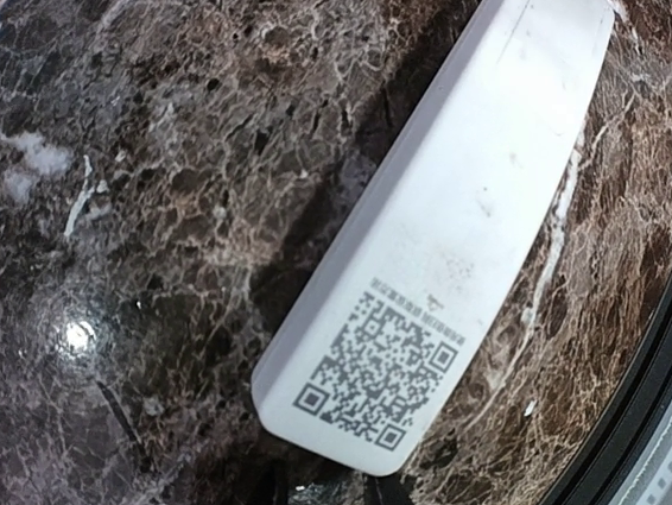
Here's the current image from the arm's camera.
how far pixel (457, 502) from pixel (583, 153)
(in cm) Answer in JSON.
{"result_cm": 12.1}
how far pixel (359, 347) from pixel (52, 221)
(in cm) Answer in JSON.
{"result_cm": 7.1}
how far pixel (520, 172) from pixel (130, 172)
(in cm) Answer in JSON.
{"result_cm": 8.5}
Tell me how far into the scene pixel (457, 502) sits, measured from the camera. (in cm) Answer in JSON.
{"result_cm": 11.1}
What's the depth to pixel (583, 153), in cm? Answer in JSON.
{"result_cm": 11.5}
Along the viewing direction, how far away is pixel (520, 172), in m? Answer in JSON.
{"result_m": 0.082}
